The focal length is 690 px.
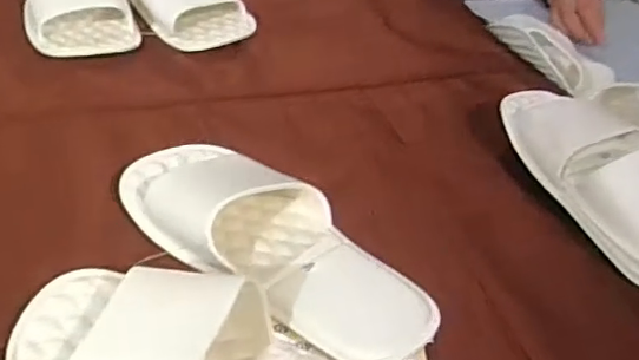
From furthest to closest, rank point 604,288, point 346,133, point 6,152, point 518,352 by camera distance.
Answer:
point 346,133
point 6,152
point 604,288
point 518,352

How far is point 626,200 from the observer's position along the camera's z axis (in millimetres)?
532

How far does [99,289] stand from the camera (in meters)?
0.447

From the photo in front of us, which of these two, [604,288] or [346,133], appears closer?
[604,288]

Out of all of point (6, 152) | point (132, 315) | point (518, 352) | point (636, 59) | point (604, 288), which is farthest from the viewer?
point (636, 59)

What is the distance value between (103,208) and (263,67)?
0.858ft

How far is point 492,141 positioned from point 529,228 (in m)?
0.115

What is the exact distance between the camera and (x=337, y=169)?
24.72 inches

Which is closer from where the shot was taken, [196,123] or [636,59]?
[196,123]

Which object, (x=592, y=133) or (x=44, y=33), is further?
(x=44, y=33)

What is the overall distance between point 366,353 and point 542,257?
170 millimetres

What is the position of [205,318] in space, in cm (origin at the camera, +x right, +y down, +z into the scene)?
(-6.2, 7.6, 38.3)

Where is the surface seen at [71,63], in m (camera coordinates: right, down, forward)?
(-0.248, -0.117, 0.703)

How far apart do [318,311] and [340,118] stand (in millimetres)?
265

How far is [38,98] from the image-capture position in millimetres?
651

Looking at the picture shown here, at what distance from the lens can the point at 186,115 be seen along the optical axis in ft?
2.162

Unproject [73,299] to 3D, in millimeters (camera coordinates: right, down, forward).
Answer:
(-152, 74, 437)

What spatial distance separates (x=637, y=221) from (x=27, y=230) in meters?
0.460

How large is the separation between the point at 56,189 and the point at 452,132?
350 mm

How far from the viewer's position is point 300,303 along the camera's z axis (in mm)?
457

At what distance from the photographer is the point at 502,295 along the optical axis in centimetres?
49.3

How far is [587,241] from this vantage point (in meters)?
0.542

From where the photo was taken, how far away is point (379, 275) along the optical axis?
1.588 feet
